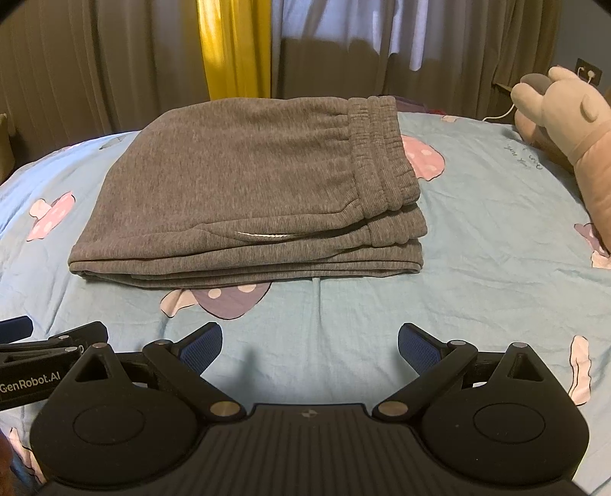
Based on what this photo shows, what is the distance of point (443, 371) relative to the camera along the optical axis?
0.228 feet

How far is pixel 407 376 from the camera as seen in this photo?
7.42 inches

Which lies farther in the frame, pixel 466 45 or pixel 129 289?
pixel 466 45

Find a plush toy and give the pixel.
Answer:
[573,126]

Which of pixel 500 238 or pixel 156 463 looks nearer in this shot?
pixel 156 463

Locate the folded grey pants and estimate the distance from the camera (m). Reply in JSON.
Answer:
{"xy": [244, 191], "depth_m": 0.279}

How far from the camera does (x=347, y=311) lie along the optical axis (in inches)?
9.09

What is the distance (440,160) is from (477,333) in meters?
0.294

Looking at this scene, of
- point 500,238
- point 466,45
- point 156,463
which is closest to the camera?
point 156,463

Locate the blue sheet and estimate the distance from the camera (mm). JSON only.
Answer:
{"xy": [477, 267], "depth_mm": 255}

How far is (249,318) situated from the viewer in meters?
0.229

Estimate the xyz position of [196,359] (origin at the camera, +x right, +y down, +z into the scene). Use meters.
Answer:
(-0.043, 0.041, 0.102)

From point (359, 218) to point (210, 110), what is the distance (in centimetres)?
24.4

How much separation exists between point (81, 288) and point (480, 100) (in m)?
1.755

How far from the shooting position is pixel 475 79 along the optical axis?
3.548 feet

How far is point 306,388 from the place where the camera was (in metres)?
0.187

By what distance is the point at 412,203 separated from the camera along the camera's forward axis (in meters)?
0.227

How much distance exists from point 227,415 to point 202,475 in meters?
0.019

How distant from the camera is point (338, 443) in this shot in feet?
0.152

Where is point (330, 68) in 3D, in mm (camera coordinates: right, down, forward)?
(117, -870, 1118)
